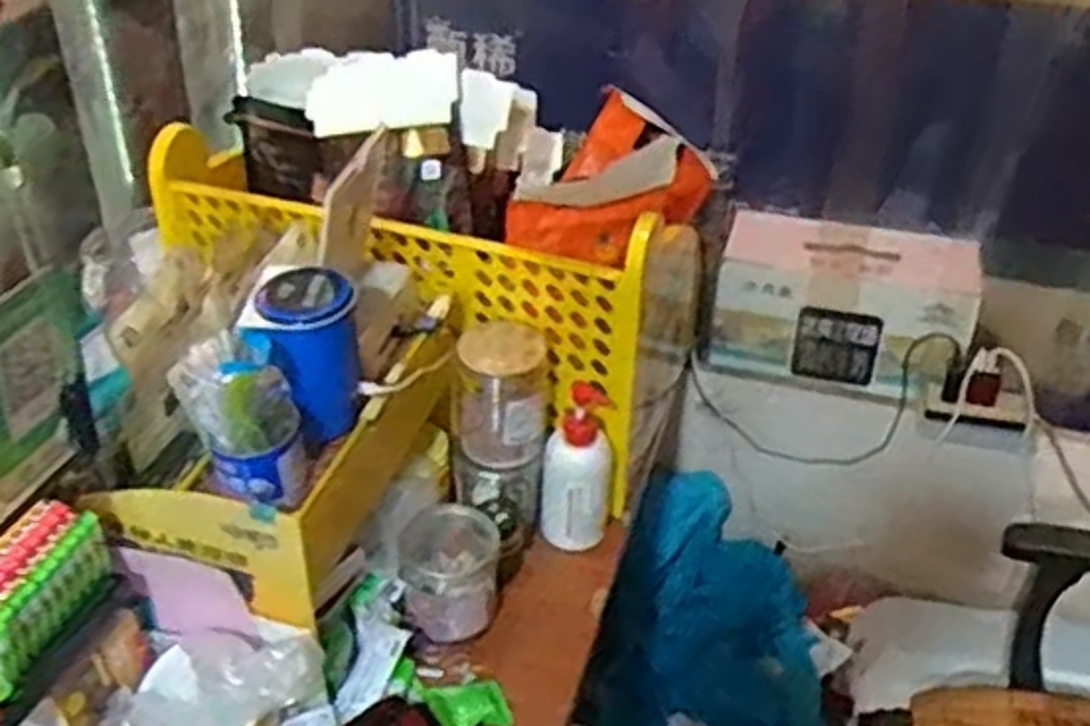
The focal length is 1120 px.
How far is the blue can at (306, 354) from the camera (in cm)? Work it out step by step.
Edges: (318, 265), (318, 450)
Real size ≈ 13.8 cm
Size in pixels = 450 - 265 = 185 px
Distance from the camera = focal length * real size / size in pixels = 1120 * 13.8 / 185 = 83.5 cm
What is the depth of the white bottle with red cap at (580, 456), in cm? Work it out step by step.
Edges: (583, 381), (572, 553)
Real size ≈ 15.9 cm
Size in pixels = sqrt((583 - 572)^2 + (553 - 381)^2) = 172 px
Distance from the camera = focal length * real size / size in pixels = 1120 * 15.9 / 172 = 103.5 cm
